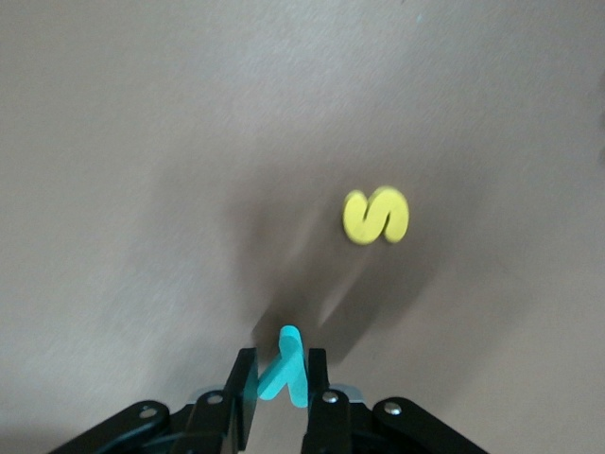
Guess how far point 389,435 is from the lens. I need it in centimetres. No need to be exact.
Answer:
10 centimetres.
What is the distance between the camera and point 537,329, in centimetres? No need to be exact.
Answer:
16 centimetres.
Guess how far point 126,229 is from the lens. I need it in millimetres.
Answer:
147 millimetres.
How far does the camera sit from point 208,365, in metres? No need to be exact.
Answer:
0.16 metres.
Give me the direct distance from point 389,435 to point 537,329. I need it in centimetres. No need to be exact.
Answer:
10 centimetres.
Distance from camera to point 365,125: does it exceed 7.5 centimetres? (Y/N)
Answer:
Y.
